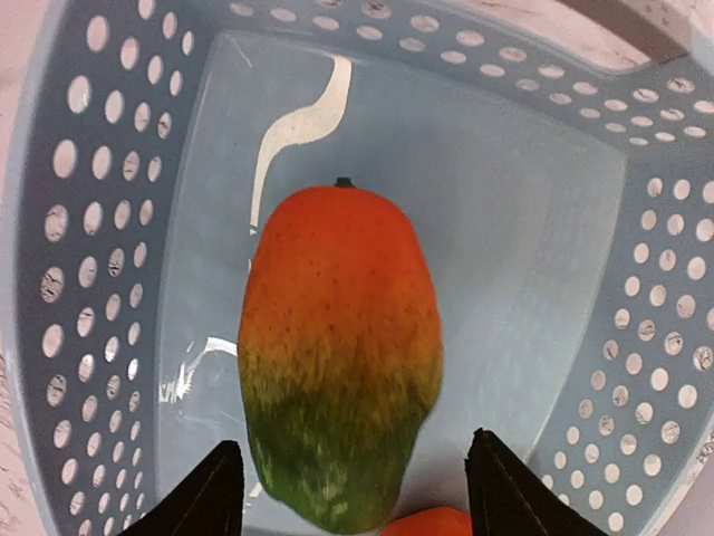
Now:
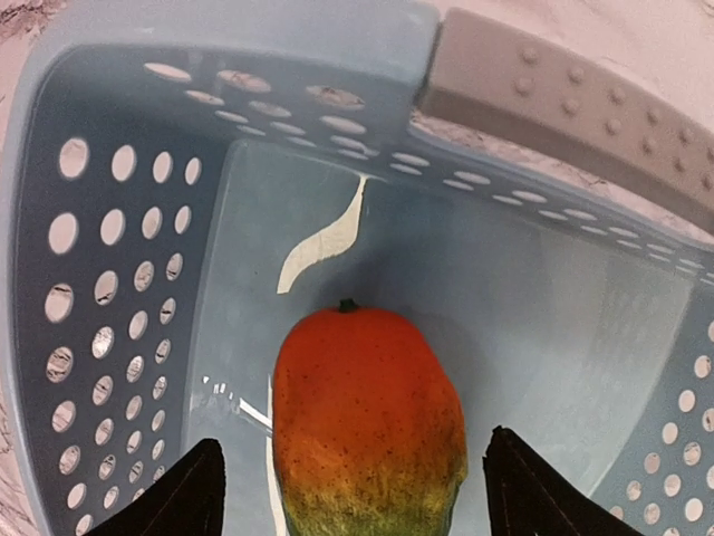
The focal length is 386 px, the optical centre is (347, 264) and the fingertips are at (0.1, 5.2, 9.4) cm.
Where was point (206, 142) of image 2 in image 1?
[200, 23]
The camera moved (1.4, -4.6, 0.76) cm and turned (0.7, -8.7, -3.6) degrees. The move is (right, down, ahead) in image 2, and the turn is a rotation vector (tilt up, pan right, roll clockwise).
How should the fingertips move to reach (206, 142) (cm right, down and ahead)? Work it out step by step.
In image 1: (200, 23)
Lens distortion: too large to triangulate
Depth by eye ~ 10.5 cm
Right of the camera ~ -4.2 cm
Down from the camera ~ -3.6 cm
Offset = (right, down, depth) - fingertips = (-4.2, -3.6, 10.5) - (0.1, 5.2, 9.4) = (-4.3, -8.8, 1.1) cm
Would the fingertips close on that exact spot? no
